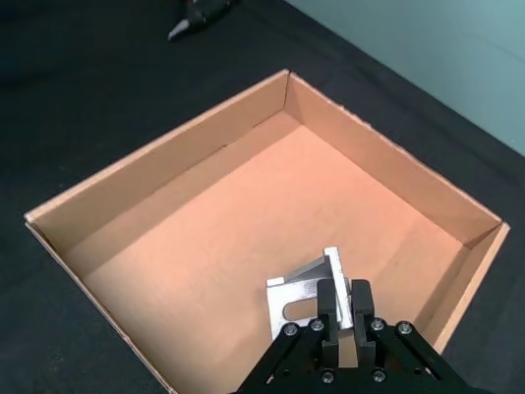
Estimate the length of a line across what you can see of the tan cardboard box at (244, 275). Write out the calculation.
Physical size ≈ 21.2 cm
Edge pixels: (127, 342), (430, 170)
Size in the image = √((430 - 127)² + (342 - 170)²) = 348 px
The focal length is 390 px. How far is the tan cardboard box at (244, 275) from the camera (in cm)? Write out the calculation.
Distance from the camera = focal length · physical size / size in the image = 390 · 21.2 / 348 = 23.8 cm
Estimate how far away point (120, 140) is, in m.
0.284
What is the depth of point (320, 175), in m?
0.297
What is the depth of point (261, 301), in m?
0.227
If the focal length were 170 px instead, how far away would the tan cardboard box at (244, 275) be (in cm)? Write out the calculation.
Distance from the camera = focal length · physical size / size in the image = 170 · 21.2 / 348 = 10.4 cm
